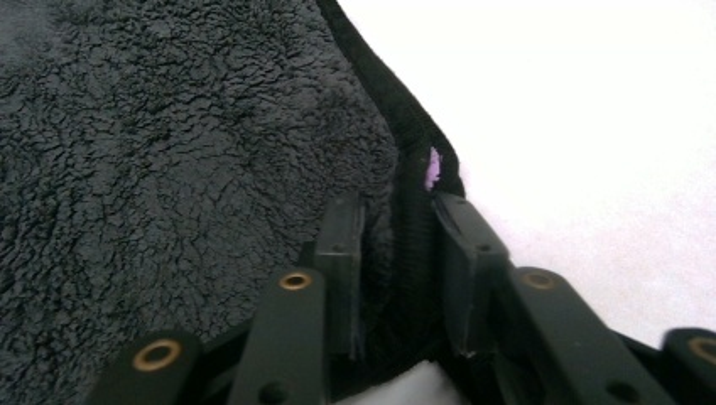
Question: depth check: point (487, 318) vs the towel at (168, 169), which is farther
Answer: The towel at (168, 169).

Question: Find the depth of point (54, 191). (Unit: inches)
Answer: About 3.7 inches.

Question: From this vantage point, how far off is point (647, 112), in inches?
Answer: About 5.4 inches.

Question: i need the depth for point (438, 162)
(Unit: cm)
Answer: About 9.7 centimeters.

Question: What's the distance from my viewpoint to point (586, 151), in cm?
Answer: About 13.0 centimeters.

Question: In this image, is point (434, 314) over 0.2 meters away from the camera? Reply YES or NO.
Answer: NO.

